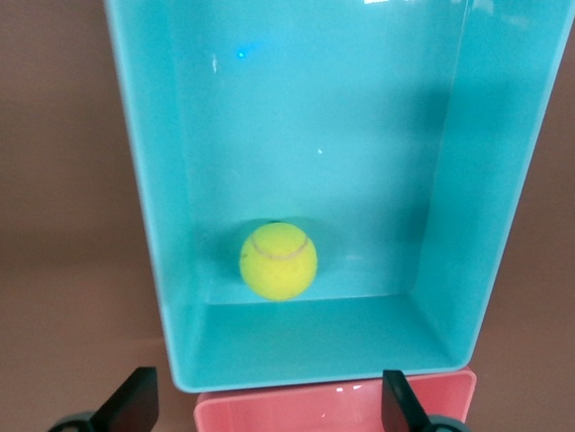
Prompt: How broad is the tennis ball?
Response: 0.063 m

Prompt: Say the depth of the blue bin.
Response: 0.257 m

